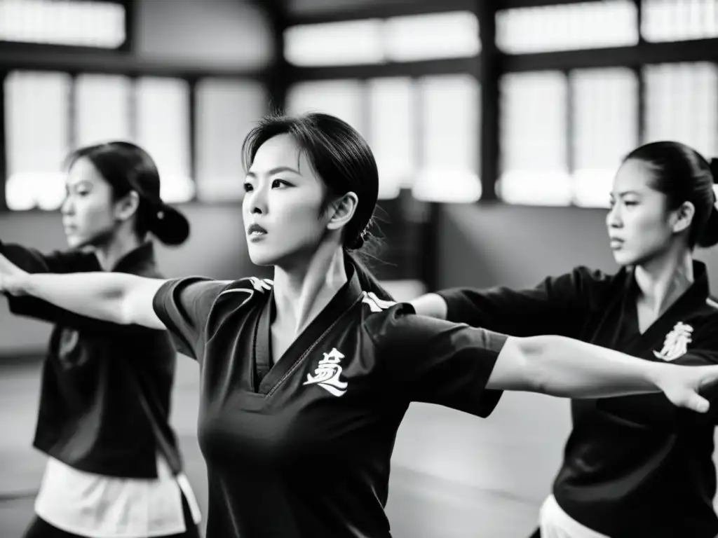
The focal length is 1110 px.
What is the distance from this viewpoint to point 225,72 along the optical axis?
10414 mm

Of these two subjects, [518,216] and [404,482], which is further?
[518,216]

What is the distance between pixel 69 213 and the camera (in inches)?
118

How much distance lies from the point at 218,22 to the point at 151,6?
2.73 ft

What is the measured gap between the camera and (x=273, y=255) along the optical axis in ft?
5.84

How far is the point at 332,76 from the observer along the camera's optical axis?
10.3 metres

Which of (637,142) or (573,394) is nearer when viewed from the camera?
(573,394)

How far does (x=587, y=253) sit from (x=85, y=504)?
6332 millimetres

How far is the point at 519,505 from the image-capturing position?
15.2 feet

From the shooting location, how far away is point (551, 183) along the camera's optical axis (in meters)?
8.98

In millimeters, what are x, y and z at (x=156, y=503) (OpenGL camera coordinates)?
(-514, -596, -2818)

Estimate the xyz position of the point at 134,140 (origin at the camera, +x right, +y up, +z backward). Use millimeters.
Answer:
(-1958, 1125, -9703)

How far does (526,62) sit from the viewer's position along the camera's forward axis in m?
8.82

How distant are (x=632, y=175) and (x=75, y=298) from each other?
1327 millimetres

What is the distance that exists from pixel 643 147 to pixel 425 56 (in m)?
7.01

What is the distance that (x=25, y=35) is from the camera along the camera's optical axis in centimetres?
865

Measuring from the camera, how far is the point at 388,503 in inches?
183

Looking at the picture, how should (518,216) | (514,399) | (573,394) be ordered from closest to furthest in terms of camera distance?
(573,394)
(514,399)
(518,216)

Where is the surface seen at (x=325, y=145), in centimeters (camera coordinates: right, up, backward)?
(-5, 20, -180)

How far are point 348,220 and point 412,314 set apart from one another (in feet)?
0.63

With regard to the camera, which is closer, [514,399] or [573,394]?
[573,394]

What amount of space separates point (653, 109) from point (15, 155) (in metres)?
4.87

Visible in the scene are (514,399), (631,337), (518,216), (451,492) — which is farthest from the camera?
(518,216)
